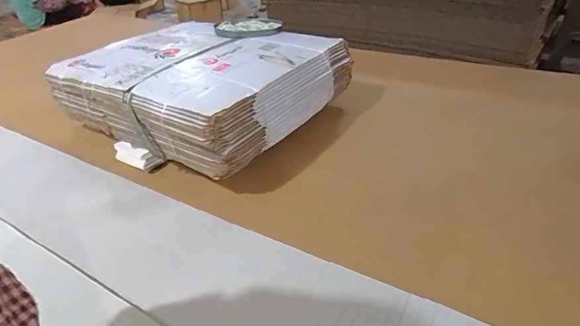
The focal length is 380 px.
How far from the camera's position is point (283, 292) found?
0.49m

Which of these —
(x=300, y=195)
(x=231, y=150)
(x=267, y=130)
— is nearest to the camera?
(x=231, y=150)

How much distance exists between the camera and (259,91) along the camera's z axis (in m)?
0.65

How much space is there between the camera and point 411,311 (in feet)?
1.44

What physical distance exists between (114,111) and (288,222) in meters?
0.57

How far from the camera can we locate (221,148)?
1.953 feet

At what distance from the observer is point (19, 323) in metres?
0.28

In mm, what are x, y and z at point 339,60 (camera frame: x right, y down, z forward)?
(106, -219, 812)

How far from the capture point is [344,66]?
83.3cm

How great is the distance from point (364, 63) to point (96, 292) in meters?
0.92

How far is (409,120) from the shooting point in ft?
2.95

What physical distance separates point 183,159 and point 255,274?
264 millimetres

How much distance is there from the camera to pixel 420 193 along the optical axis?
36.23 inches

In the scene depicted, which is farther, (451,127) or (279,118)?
(451,127)

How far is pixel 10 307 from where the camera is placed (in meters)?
0.29

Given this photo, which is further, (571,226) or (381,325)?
(571,226)

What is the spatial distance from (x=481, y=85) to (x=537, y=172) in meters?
0.27

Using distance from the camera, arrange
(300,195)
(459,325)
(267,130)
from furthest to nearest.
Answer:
1. (300,195)
2. (267,130)
3. (459,325)

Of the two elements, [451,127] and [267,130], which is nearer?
[267,130]

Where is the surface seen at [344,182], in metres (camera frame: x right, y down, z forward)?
(0.139, 0.050, 0.967)

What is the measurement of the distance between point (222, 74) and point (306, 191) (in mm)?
449

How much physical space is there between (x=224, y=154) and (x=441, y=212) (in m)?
0.59

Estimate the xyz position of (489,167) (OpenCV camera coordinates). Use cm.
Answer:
(44.5, 1.1, 84.6)
